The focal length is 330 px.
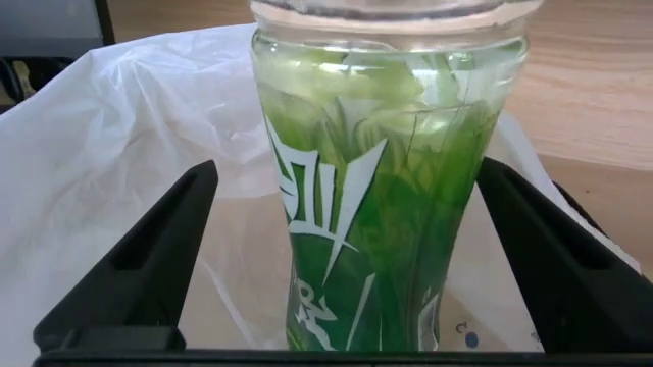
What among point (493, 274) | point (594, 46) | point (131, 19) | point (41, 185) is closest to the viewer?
point (41, 185)

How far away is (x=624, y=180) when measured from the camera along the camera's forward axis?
11.51 inches

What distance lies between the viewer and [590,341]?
0.228 feet

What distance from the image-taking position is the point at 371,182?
7.8cm

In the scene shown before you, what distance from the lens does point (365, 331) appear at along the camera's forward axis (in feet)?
0.361

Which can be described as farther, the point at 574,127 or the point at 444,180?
the point at 574,127

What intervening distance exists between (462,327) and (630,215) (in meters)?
0.192

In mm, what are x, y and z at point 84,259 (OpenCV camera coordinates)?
(-111, 35, 154)

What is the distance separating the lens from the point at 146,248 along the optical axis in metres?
0.084

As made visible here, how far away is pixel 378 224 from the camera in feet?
0.279

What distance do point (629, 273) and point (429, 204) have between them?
0.146ft

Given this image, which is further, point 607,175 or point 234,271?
point 607,175

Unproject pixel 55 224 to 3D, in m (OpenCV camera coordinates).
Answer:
(-0.112, 0.017, 0.139)

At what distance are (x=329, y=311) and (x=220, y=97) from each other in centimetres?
10.8

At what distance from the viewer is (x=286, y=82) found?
0.076 m

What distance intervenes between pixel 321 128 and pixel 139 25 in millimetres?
429

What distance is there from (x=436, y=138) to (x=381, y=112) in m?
0.015

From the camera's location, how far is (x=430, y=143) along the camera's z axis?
0.075 m

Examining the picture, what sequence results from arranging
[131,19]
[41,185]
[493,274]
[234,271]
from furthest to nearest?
1. [131,19]
2. [234,271]
3. [493,274]
4. [41,185]

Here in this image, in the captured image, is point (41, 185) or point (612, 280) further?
point (41, 185)

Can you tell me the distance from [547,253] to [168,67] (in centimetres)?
15.6

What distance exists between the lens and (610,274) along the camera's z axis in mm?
73

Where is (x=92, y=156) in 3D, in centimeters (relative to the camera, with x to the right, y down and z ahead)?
(-10.4, -1.2, 14.9)
